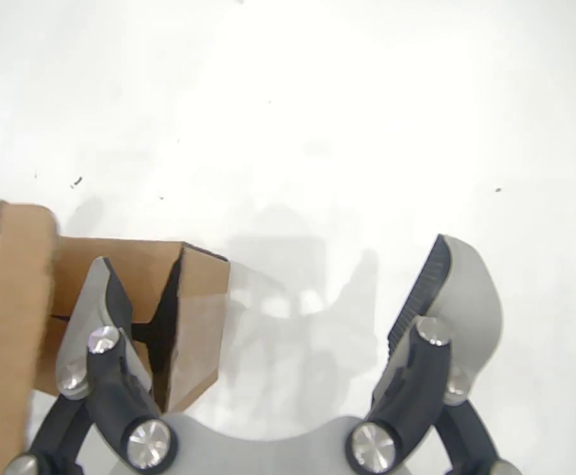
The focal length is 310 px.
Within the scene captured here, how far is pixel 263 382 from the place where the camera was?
0.647ft

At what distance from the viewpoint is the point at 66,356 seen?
7.4 cm

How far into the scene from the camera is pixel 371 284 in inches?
8.13

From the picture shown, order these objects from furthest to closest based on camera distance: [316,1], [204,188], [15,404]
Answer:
[316,1] → [204,188] → [15,404]

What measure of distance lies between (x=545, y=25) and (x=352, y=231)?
0.221 metres

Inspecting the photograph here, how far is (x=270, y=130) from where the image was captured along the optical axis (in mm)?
232

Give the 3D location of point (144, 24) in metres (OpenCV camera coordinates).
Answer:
(-0.128, -0.195, 0.260)

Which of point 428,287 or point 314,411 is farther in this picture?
point 314,411

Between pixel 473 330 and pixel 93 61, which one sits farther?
pixel 93 61

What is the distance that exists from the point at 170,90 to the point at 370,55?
162 mm

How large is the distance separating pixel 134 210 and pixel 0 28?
0.914 ft

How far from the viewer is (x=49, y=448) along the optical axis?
63 mm

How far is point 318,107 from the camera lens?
0.766 feet

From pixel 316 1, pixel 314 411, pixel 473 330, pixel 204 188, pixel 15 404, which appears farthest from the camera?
pixel 316 1

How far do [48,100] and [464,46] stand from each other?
0.352m

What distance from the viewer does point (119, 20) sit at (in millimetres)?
263

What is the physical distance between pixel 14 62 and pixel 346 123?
12.93 inches

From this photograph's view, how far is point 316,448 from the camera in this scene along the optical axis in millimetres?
59

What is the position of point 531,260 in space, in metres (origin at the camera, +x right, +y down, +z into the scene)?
(0.155, 0.014, 0.204)

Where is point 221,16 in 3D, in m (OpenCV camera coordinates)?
(-0.056, -0.193, 0.256)

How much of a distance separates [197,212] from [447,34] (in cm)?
23.3

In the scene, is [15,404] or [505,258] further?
[505,258]

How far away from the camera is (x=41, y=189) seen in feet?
0.765
